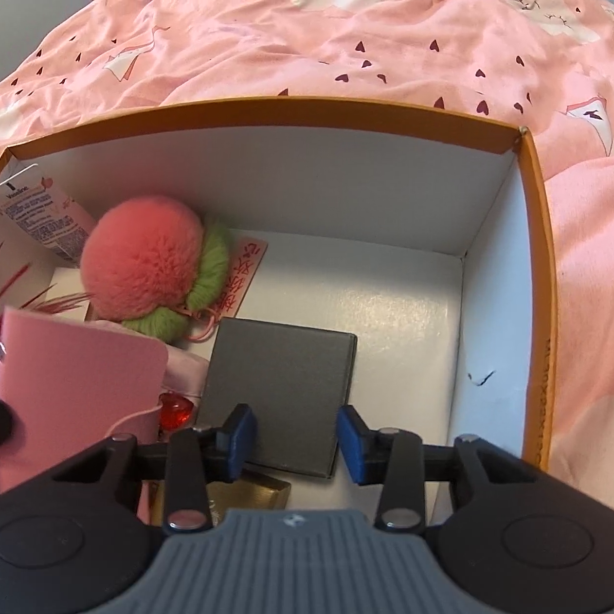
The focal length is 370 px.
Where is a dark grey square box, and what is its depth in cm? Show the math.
Location: (282, 389)
Edges: (260, 465), (290, 325)
Apparent size = sqrt((290 - 260)**2 + (465 - 325)**2) = 143 px
Actual size ~ 7.2 cm
Depth = focal length * actual size / apparent size = 370 * 7.2 / 143 = 18.6 cm
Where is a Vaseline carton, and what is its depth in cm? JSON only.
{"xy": [39, 214], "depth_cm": 18.5}
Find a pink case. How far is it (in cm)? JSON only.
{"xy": [78, 389], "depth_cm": 12.9}
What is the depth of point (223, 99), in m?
0.132
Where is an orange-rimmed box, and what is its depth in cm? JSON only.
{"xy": [540, 292], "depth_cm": 9.9}
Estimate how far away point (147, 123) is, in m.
0.146
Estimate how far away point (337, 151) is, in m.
0.151
